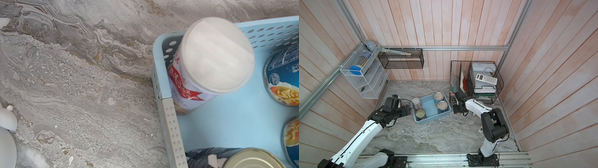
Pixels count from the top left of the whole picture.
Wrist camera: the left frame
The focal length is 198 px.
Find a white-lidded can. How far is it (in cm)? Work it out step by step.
Position in the image: (210, 63)
Endpoints: (189, 27), (221, 94)
Span in pixels = √((221 − 189)² + (94 − 27)²) = 74 px
Real span ≈ 6.0 cm
Depth = focal length × real span / span in pixels = 198 × 6.0 / 74 = 16.1 cm
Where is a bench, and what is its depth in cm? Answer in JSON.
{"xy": [82, 42], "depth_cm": 27.6}
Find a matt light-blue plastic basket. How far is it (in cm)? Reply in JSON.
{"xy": [228, 128], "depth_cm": 28.6}
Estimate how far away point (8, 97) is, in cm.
24.7
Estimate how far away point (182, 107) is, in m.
0.23
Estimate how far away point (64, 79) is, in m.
0.26
